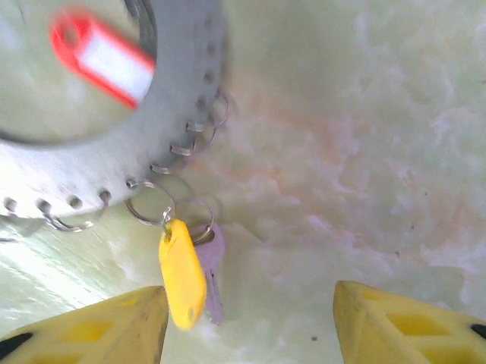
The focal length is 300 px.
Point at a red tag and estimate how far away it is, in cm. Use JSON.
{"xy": [102, 57], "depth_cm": 12.0}
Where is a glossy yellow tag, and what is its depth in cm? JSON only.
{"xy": [182, 273], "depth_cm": 11.7}
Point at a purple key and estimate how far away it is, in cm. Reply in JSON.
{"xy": [216, 280], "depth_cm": 14.9}
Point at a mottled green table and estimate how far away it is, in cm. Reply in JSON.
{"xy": [364, 152], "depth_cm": 16.8}
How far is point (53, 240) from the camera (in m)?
0.12
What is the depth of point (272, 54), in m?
0.15
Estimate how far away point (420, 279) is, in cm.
19.0
